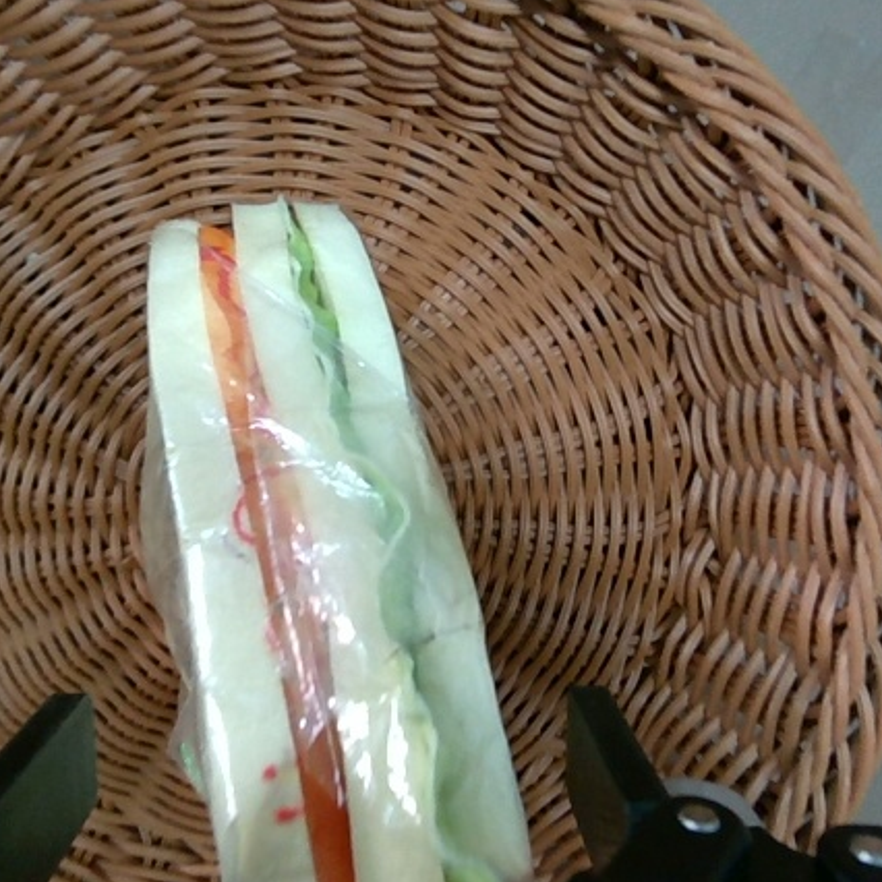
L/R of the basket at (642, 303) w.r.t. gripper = right
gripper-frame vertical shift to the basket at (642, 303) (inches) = 2.8 up
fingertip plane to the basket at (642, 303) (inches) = 2.2
